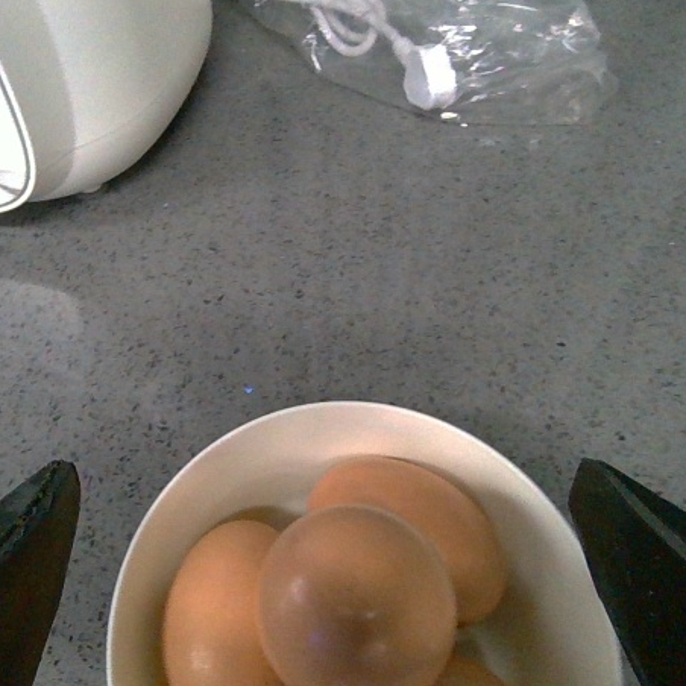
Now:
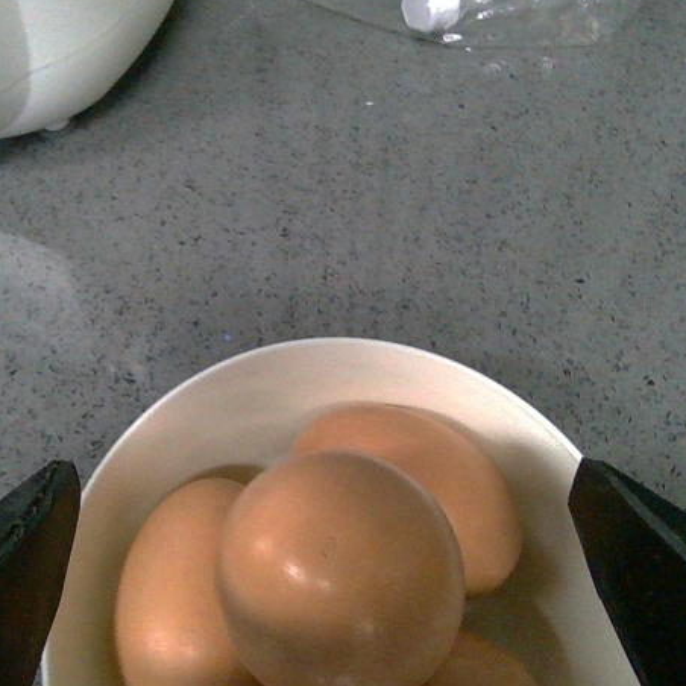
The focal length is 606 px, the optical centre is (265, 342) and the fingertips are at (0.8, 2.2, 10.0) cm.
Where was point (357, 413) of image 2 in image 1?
[366, 466]
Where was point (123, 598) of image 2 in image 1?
[170, 623]
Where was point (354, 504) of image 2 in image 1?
[368, 550]
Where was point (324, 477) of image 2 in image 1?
[343, 527]
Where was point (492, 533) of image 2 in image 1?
[481, 571]
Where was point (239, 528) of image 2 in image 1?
[275, 568]
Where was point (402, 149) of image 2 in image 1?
[404, 218]
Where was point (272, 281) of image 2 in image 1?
[288, 339]
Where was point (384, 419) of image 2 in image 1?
[389, 472]
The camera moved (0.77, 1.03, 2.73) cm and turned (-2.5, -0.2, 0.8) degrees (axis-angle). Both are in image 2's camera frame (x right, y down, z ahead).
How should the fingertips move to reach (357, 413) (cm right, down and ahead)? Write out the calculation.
Same point in image 1: (366, 466)
Lens distortion: small
Corrected for the turn = (366, 466) rotated by (2.5, 0.2, -0.8) degrees = (369, 437)
Shift in y = 437 - 413 = 24 px
Pixels from centre = 437 - 342 = 95 px
Depth = (focal length × move down - pixels from centre × move ahead) / shift = (606 × 1.03 - 95 × 2.73) / 24 = (624.18 - 259.35) / 24 = 364.83 / 24 = 15.2 cm
Right of the camera = (x - centre x) × depth / focal length = (357 - 265) × 15.2 / 606 = 2.3 cm
Down from the camera = (y - centre y) × depth / focal length = (413 - 342) × 15.2 / 606 = 1.8 cm
Offset = (right, down, depth) - fingertips = (2.3, 1.8, 15.2) - (0.8, 2.2, 10.0) = (1.5, -0.4, 5.2) cm
Between the fingers? no
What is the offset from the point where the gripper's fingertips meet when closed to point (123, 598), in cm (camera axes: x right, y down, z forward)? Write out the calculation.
Same point in image 1: (170, 623)
Lens distortion: small
Corrected for the turn = (170, 623) rotated by (2.5, 0.2, -0.8) degrees = (178, 593)
Shift in x = 178 - 123 = 55 px
Pixels from centre = 178 - 265 = -87 px
Depth = (focal length × move right - pixels from centre × move ahead) / shift = (606 × 0.77 - (-87) × 2.73) / 55 = (466.62 - (-237.51)) / 55 = 704.13 / 55 = 12.8 cm
Right of the camera = (x - centre x) × depth / focal length = (123 - 265) × 12.8 / 606 = -3.0 cm
Down from the camera = (y - centre y) × depth / focal length = (598 - 342) × 12.8 / 606 = 5.4 cm
Offset = (right, down, depth) - fingertips = (-3.0, 5.4, 12.8) - (0.8, 2.2, 10.0) = (-3.8, 3.2, 2.8) cm
Between the fingers? no
